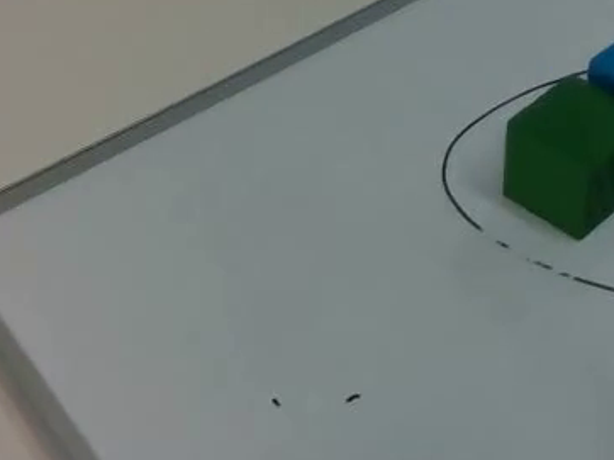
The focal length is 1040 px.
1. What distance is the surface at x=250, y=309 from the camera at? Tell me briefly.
The camera is 19.6 inches from the surface at x=250, y=309.
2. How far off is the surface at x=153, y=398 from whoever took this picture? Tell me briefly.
It's about 18.4 inches away.
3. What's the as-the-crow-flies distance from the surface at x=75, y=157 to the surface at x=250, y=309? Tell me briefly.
About 6.2 inches, straight-line.
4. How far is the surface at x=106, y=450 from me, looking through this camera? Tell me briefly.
It's 17.8 inches away.
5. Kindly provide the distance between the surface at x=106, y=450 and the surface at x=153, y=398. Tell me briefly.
approx 1.2 inches
